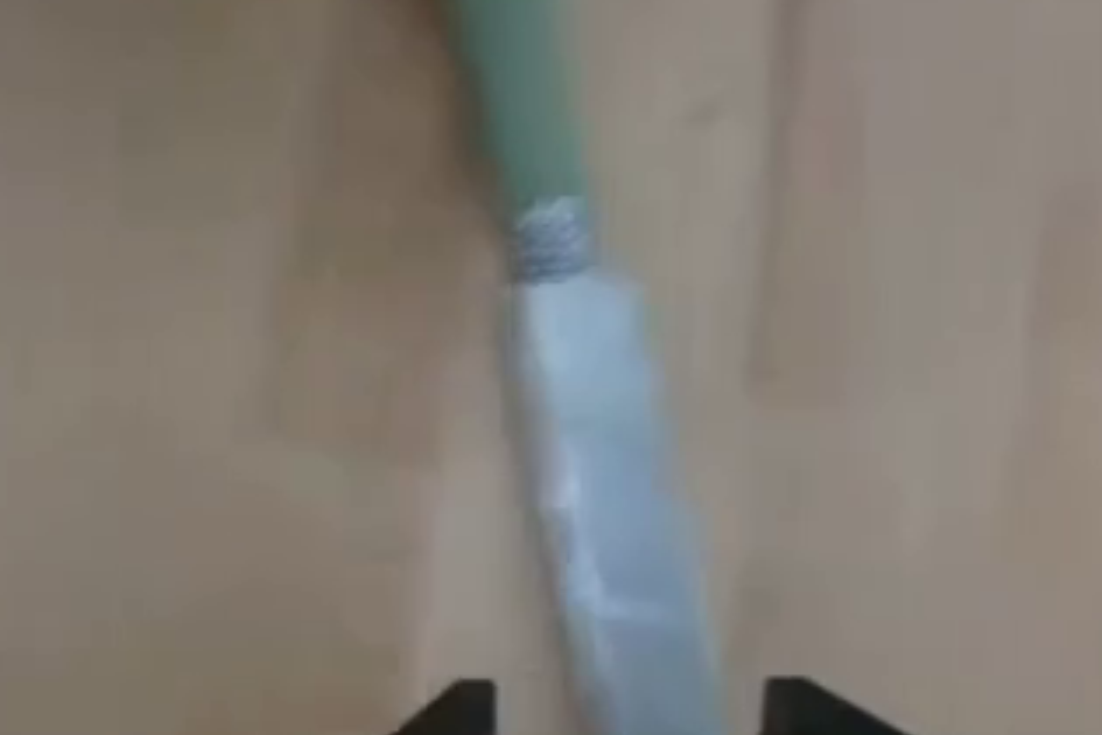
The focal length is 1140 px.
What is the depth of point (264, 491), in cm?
15.2
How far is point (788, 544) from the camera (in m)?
0.17
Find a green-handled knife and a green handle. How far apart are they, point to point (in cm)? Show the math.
Green-handled knife: pixel (585, 369), depth ~ 16.4 cm
Green handle: pixel (523, 33), depth ~ 16.7 cm
Gap in the image plane ~ 5.1 cm
Depth gap = 16.7 - 16.4 = 0.3 cm
Straight-line distance = sqrt(gap in the image plane**2 + depth gap**2) = sqrt(5.1**2 + 0.3**2) = 5.1 cm
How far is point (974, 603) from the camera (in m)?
0.18
